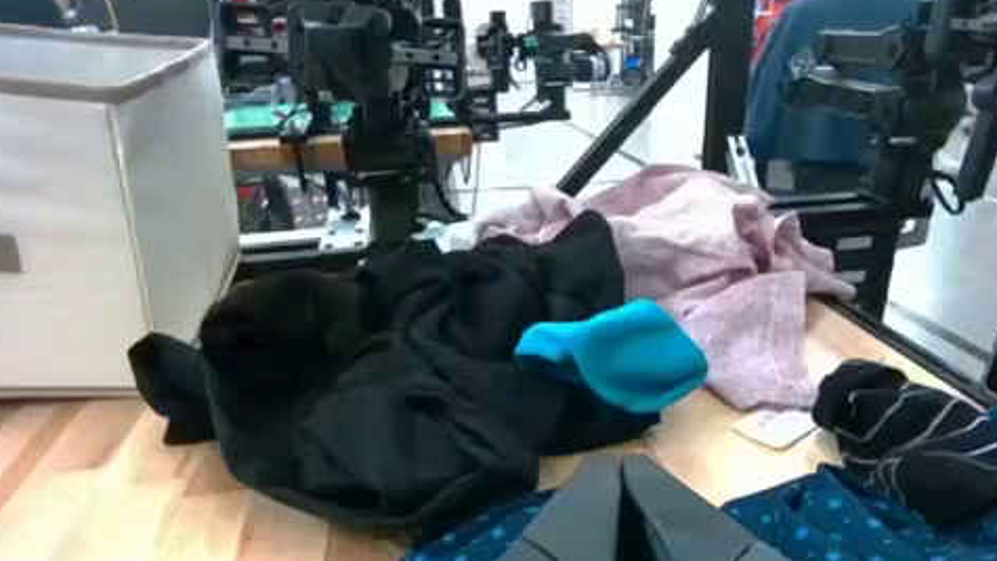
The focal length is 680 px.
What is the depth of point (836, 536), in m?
0.30
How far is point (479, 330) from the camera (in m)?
0.44
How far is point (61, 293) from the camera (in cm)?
43.9
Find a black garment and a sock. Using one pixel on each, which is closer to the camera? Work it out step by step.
Black garment: pixel (926, 446), depth ~ 33.2 cm
Sock: pixel (624, 351), depth ~ 39.9 cm
Compare the depths: 33.2 < 39.9
Closer to the camera: black garment
